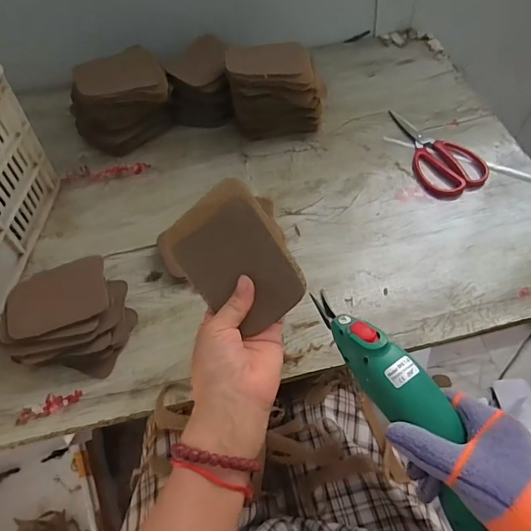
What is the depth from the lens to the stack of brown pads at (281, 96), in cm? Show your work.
Edges: (230, 91), (325, 91)
Physical span across the line of sight ≈ 14.8 cm
Span in the image = 325 − 230 = 95 px
Focal length ≈ 430 px
Distance from the camera = focal length × physical span ÷ span in the image = 430 × 14.8 ÷ 95 = 67.0 cm
